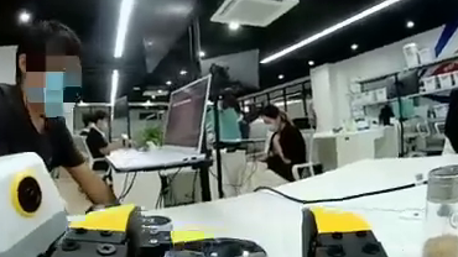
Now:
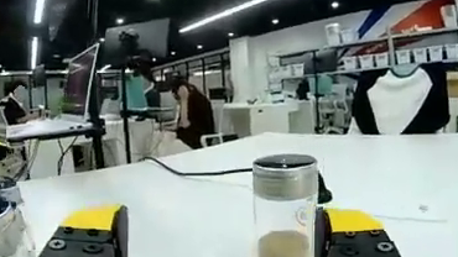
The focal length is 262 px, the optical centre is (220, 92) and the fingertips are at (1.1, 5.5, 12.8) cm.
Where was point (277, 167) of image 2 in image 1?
[447, 175]
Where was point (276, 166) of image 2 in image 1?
[446, 174]
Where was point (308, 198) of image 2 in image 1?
out of view
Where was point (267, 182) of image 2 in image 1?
[440, 188]
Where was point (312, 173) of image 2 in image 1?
out of view
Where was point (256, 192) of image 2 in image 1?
[430, 198]
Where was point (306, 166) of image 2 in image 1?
out of view
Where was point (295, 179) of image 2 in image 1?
out of view
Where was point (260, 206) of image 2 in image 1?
[429, 212]
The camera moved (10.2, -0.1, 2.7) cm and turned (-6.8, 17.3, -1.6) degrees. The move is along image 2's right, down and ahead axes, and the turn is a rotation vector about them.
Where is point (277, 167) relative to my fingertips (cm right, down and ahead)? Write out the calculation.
In image 1: (447, 175)
Lens distortion: too large to triangulate
Depth ≈ 19.0 cm
Right of the camera ≈ 4.3 cm
Down from the camera ≈ 5.7 cm
Offset = (right, down, depth) - fingertips = (4.3, 5.7, 19.0) - (1.1, 5.5, 12.8) = (3.2, 0.2, 6.2) cm
Between the fingers? no
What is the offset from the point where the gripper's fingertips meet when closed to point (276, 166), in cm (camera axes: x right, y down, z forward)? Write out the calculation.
In image 1: (446, 174)
Lens distortion: too large to triangulate
Depth ≈ 19.3 cm
Right of the camera ≈ 4.3 cm
Down from the camera ≈ 5.7 cm
Offset = (right, down, depth) - fingertips = (4.3, 5.7, 19.3) - (1.1, 5.5, 12.8) = (3.2, 0.2, 6.5) cm
Between the fingers? no
